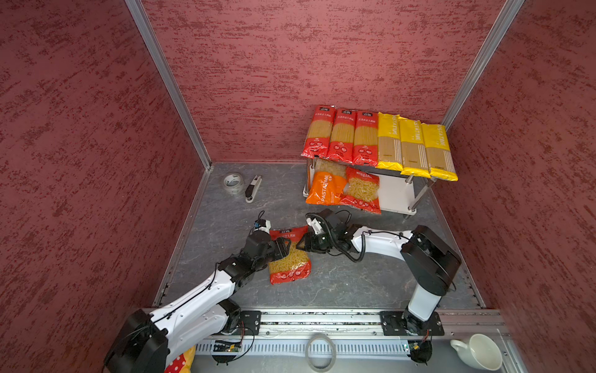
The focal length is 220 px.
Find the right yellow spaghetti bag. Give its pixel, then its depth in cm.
(440, 160), 73.6 cm
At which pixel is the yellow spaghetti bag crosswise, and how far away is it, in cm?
(390, 145), 78.0 cm
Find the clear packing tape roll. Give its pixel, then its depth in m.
(233, 182), 1.142 m
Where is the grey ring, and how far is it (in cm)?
(328, 337), 74.2 cm
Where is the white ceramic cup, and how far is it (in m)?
(479, 351), 0.705 m
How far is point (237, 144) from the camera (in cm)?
116.7
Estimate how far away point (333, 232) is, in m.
0.714
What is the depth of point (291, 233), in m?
0.907
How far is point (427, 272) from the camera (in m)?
0.470
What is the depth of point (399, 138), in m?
0.810
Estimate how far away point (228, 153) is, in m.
1.220
